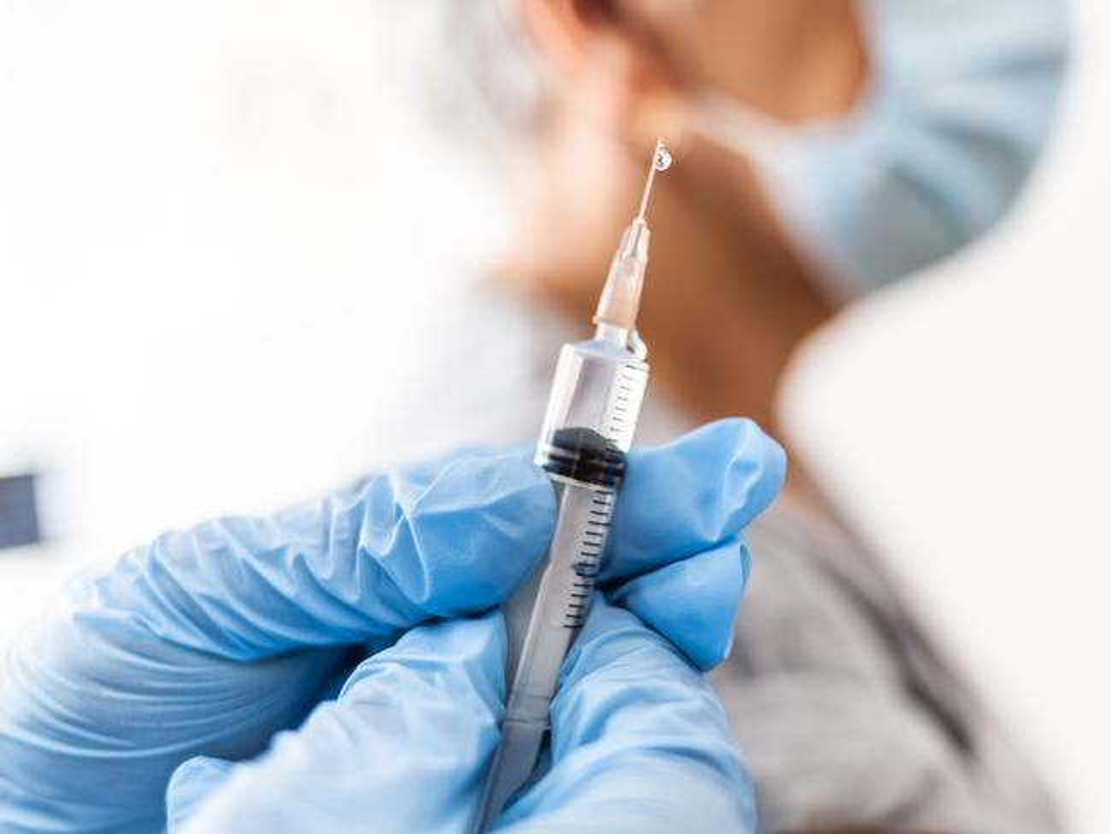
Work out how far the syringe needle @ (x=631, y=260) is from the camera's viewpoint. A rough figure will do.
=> Around 0.26 metres.
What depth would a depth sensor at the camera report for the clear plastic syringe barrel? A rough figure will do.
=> Somewhere near 0.26 metres.
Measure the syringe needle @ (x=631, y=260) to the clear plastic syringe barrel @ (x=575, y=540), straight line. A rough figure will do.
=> Roughly 0.04 metres.
